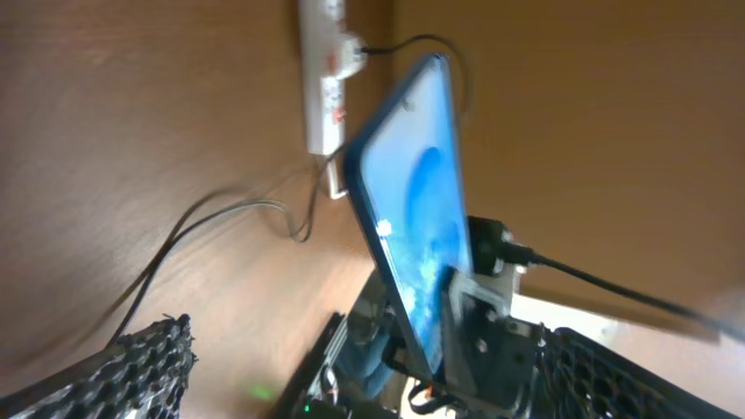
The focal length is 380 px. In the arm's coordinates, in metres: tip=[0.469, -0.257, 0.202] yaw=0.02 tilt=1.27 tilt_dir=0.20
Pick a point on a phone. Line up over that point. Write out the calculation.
Phone: at (414, 221)
Going straight down, the gripper lands: left of the picture
Offset right in the picture ≈ 0.065 m
Offset up in the picture ≈ 0.012 m
Picture right, in the arm's axes = (cos(yaw), sin(yaw)) = (cos(0.02), sin(0.02)) = (1.000, 0.020)
Picture up, in the arm's axes = (-sin(yaw), cos(yaw)) = (-0.020, 1.000)
Move = offset right × picture right + offset up × picture up = 0.065 × (1.000, 0.020) + 0.012 × (-0.020, 1.000) = (0.065, 0.013) m
Target = tip + move = (0.469, -0.257) + (0.065, 0.013) = (0.534, -0.244) m
Length of the move = √(0.065² + 0.013²) = 0.066 m
Lined up already (within 0.02 m)? 0.066 ≥ 0.02, so no
